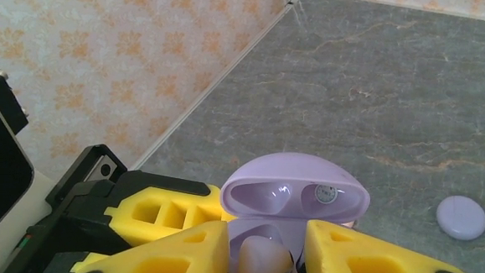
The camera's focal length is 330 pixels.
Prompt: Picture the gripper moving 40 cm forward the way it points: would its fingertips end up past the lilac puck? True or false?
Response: True

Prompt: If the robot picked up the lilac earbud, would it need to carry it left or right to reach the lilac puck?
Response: Right

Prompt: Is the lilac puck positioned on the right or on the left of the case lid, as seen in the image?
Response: Right

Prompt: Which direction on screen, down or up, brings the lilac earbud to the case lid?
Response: Up

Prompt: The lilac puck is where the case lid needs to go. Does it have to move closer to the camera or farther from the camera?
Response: Farther

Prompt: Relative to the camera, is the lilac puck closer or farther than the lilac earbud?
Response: Farther

